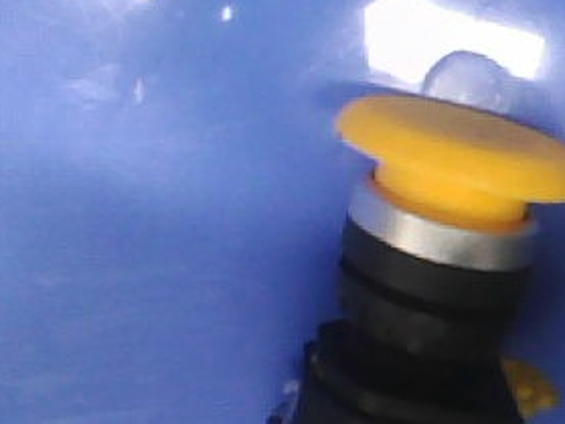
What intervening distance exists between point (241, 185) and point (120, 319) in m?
0.03

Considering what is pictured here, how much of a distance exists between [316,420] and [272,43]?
6.2 cm

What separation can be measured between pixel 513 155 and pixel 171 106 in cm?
6.2

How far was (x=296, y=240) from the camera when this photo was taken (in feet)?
0.59

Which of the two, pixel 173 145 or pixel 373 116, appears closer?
pixel 373 116

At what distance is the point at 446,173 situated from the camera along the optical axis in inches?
5.61

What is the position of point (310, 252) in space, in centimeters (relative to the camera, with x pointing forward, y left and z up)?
(17.9, -0.5, -0.7)

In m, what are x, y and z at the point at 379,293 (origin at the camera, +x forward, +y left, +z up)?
(0.152, -0.015, -0.012)

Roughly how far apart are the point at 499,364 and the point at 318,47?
0.06 meters

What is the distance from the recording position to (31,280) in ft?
0.59

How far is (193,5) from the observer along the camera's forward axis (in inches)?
6.70

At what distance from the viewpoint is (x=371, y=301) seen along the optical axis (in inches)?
5.98

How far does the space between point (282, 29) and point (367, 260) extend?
45 mm

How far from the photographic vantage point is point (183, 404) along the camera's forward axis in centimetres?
18.5

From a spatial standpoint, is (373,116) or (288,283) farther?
(288,283)

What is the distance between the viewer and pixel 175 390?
0.18 m

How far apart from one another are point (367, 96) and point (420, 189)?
0.03 metres

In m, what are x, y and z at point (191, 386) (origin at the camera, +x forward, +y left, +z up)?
(0.184, 0.016, -0.030)

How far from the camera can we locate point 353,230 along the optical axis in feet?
0.51

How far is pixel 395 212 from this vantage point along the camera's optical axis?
5.83 inches
